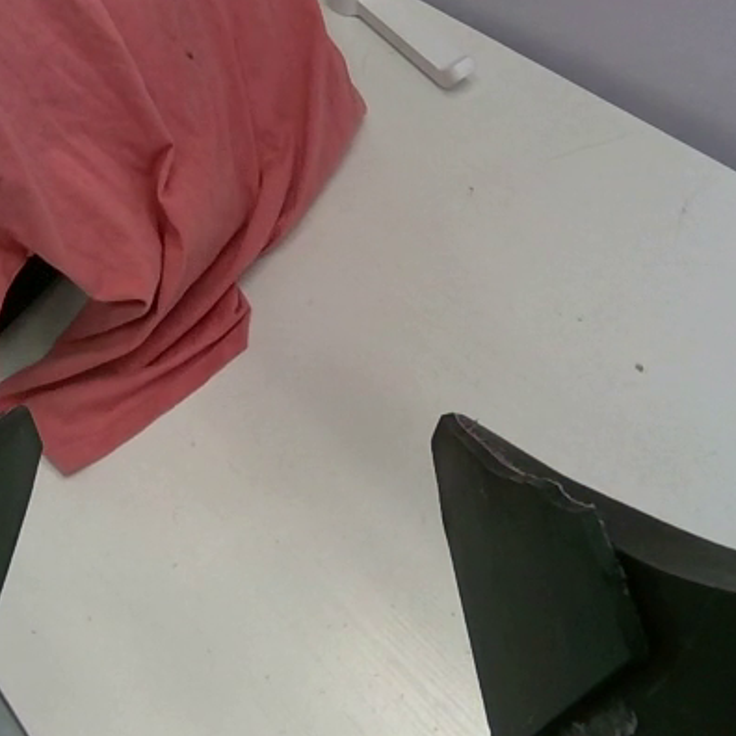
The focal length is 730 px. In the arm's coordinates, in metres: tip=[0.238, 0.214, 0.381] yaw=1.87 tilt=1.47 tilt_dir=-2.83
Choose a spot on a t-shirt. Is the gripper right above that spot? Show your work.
T-shirt: pixel (41, 114)
Spot straight below the gripper: (310, 690)
Offset right in the picture ~ -0.136 m
Offset up in the picture ~ 0.267 m
Picture right, in the arm's axes = (cos(yaw), sin(yaw)) = (cos(1.87), sin(1.87)) = (-0.295, 0.956)
Picture up, in the arm's axes = (-sin(yaw), cos(yaw)) = (-0.956, -0.295)
Move = offset right * picture right + offset up * picture up = -0.136 * (-0.295, 0.956) + 0.267 * (-0.956, -0.295) = (-0.215, -0.209) m
Goal = tip + move = (0.238, 0.214) + (-0.215, -0.209) = (0.023, 0.005) m
Length of the move = sqrt((-0.215)**2 + (-0.209)**2) = 0.300 m
Lined up (within 0.02 m)? 0.300 >= 0.02, so no
